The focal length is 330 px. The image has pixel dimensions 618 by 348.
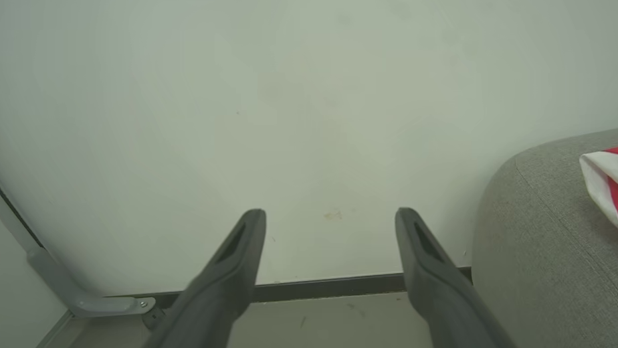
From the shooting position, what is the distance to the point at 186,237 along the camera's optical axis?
69.7 centimetres

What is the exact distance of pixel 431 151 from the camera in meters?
0.518

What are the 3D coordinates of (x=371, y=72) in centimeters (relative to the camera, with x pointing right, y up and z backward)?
(9.3, 14.8, -48.4)

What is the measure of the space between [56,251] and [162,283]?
9.83 inches

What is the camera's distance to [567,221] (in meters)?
0.283

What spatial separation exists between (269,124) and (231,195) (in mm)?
167

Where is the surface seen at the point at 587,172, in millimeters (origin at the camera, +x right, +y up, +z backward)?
(234, 3, -245)

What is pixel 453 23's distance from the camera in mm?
434

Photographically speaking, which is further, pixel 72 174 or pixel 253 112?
pixel 72 174

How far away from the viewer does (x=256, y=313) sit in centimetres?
72.2

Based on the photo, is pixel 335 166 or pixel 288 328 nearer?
pixel 335 166

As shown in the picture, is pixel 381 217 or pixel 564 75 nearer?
pixel 564 75

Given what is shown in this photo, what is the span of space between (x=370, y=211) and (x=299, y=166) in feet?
0.509

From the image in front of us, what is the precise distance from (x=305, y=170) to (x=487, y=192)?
297 millimetres

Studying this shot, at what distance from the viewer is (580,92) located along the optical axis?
0.434m

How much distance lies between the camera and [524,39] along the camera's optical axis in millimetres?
424

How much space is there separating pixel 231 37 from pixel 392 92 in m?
0.246

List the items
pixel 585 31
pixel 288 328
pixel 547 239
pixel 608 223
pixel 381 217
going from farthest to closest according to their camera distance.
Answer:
pixel 288 328
pixel 381 217
pixel 585 31
pixel 547 239
pixel 608 223

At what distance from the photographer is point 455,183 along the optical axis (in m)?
0.535

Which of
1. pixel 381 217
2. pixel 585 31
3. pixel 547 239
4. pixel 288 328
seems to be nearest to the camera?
pixel 547 239

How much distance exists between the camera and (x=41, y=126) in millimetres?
628

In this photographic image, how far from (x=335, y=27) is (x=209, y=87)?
0.217m

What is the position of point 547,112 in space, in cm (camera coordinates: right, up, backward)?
(35.8, 9.5, -45.6)
